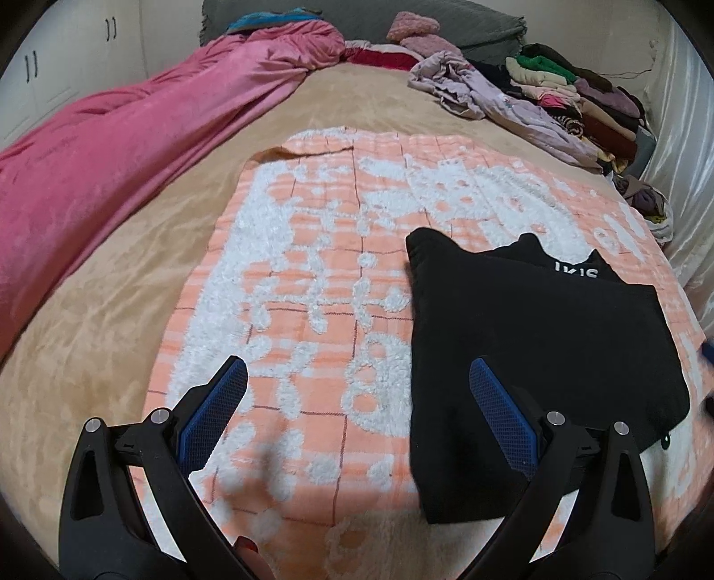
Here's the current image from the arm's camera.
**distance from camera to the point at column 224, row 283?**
From the lens, the point at column 224, row 283 is about 219mm away.

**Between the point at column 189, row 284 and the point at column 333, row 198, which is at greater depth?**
Seen from the camera, of the point at column 189, row 284 and the point at column 333, row 198 the further one is the point at column 333, row 198.

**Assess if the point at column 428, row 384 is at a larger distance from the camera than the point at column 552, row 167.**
No

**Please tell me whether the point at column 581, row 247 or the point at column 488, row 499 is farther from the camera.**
Of the point at column 581, row 247 and the point at column 488, row 499, the one farther from the camera is the point at column 581, row 247.

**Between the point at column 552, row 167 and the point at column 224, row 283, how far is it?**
The 3D distance between the point at column 224, row 283 and the point at column 552, row 167 comes to 705mm.

